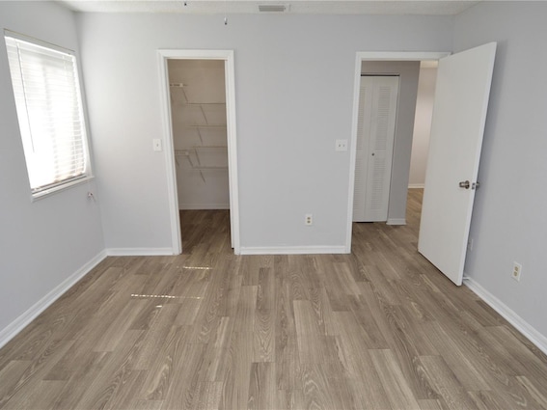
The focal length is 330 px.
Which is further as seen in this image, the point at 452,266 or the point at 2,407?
the point at 452,266

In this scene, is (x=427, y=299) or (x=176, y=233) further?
(x=176, y=233)

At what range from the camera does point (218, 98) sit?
4957 mm

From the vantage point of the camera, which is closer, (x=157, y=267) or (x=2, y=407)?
(x=2, y=407)

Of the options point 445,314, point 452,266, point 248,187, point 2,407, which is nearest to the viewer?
point 2,407

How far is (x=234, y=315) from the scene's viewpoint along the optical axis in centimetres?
247

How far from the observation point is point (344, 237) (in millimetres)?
3574

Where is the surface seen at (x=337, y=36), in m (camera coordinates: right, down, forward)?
(0.60, -1.58, 3.05)

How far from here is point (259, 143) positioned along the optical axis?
3.30 meters

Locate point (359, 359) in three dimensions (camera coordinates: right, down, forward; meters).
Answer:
(0.53, 0.95, 2.01)

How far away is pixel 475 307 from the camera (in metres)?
2.54

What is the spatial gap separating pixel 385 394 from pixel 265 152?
2309 mm

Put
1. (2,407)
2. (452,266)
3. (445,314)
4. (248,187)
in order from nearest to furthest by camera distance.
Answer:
(2,407), (445,314), (452,266), (248,187)

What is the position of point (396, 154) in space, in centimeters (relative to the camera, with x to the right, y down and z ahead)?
(166, -67, 436)

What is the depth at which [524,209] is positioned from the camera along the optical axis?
223cm

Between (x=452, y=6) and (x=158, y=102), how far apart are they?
9.07ft

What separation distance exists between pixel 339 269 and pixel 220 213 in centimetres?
249

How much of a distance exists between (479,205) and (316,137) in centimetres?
157

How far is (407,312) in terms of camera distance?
248 cm

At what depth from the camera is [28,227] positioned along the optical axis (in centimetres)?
239

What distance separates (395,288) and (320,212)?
3.55 feet

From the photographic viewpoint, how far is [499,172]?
2470mm

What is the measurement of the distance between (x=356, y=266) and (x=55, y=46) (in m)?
3.29
